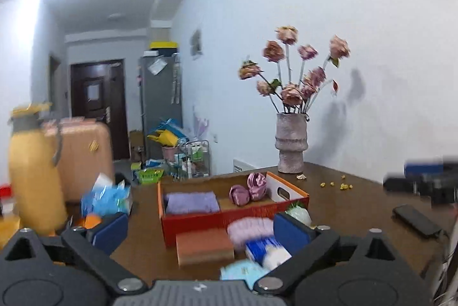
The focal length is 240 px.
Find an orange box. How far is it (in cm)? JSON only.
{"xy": [228, 217], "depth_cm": 46.6}
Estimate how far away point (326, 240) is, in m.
0.082
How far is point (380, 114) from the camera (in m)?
0.687
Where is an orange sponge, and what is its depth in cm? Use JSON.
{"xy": [204, 246], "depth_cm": 40.8}
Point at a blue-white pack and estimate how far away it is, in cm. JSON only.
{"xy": [267, 251], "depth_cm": 36.1}
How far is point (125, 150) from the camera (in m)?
4.862
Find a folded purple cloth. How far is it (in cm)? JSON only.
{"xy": [191, 201], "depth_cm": 61.8}
